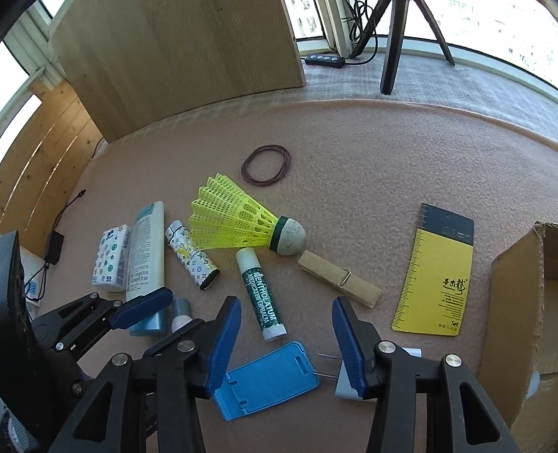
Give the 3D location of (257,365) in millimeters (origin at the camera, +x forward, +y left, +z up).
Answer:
(141, 15, -96)

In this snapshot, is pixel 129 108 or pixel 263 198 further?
pixel 129 108

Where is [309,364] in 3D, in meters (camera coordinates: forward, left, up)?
(0.131, -0.019, -0.089)

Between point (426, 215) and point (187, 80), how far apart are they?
393 mm

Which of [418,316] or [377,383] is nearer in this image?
[377,383]

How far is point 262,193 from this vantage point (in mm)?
213

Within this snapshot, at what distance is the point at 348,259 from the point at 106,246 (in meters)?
0.263

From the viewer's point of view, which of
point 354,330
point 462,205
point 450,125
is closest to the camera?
point 354,330

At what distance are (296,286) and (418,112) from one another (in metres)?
0.227

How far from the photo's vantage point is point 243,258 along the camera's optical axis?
0.562 feet

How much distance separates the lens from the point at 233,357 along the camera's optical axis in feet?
0.501

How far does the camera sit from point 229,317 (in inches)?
3.68

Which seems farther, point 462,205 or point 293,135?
point 293,135

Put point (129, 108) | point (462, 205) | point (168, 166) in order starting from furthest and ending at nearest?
point (129, 108)
point (168, 166)
point (462, 205)

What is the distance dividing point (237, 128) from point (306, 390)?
0.288 meters

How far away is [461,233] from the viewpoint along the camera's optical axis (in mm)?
138

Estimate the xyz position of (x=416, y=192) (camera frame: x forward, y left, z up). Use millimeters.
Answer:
(166, -112, 29)

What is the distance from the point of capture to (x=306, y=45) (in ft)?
1.093

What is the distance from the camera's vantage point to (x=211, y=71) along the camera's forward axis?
295mm

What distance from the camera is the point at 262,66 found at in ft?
0.900

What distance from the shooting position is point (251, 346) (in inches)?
6.00

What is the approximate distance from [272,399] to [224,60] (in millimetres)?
401

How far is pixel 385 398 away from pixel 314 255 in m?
0.115
